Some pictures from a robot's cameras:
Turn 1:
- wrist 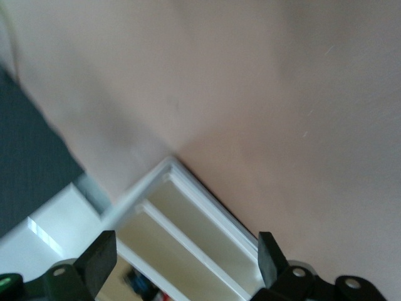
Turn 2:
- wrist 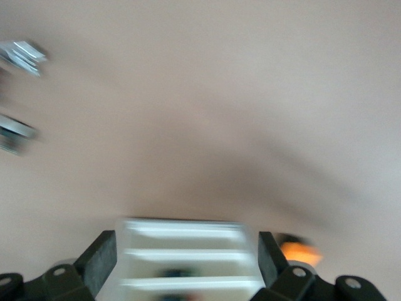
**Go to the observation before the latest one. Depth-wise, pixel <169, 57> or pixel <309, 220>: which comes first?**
pixel <169, 57>

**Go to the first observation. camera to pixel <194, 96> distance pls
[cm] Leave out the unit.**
29.8

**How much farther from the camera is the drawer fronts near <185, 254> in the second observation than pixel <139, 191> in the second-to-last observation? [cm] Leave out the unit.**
14.3

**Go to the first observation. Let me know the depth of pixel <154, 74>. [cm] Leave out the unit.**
31.1

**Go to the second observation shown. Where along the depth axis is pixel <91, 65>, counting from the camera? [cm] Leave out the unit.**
40.3

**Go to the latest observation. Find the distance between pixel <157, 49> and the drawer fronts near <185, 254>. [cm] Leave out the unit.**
40.2

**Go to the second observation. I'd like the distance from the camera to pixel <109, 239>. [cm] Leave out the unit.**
13.9

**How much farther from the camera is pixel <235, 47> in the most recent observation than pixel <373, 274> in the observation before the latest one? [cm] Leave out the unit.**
9.2

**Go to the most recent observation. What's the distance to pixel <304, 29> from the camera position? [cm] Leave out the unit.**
41.7

